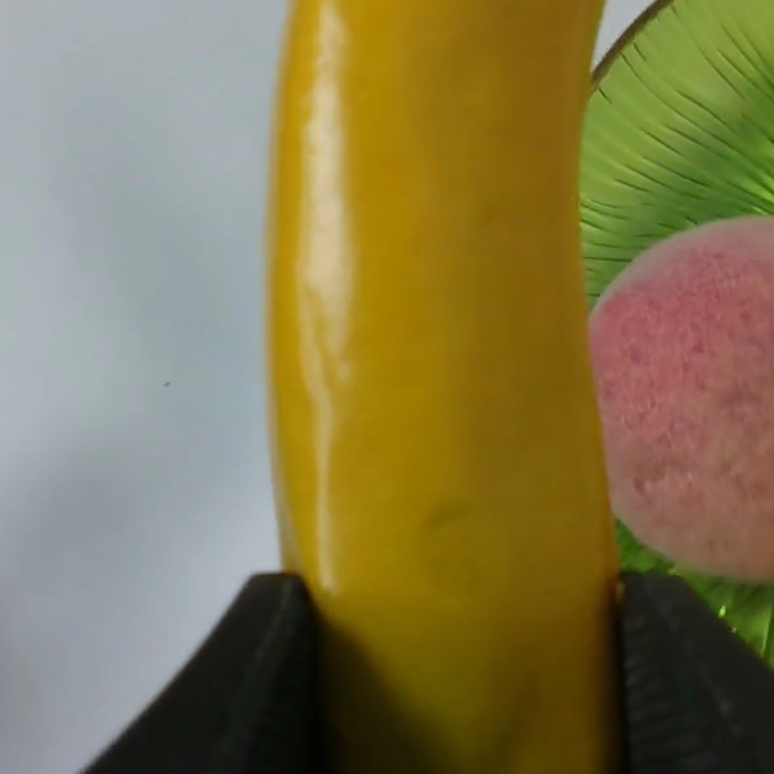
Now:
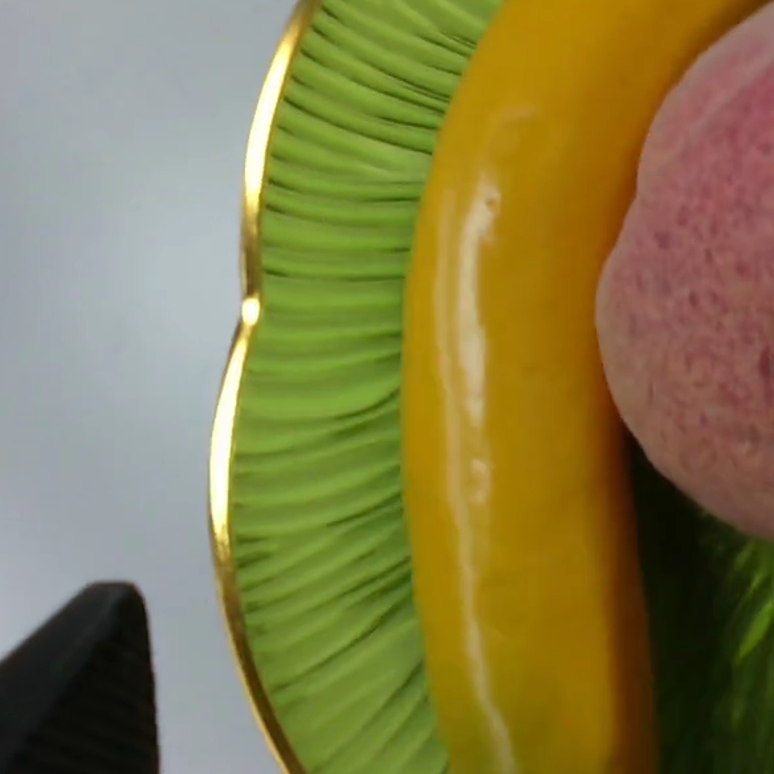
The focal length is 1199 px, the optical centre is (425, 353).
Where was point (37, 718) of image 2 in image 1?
on the gripper
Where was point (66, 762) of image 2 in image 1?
on the gripper
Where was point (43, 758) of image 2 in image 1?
on the gripper
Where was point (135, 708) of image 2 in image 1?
on the gripper
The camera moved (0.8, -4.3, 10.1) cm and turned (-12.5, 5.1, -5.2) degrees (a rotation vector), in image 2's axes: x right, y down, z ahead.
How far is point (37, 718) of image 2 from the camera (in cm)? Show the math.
In image 1: it moves with the camera, so can't triangulate
Depth by eye ≈ 8.9 cm
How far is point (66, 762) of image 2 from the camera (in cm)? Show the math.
In image 1: it moves with the camera, so can't triangulate
Depth by eye ≈ 9.5 cm
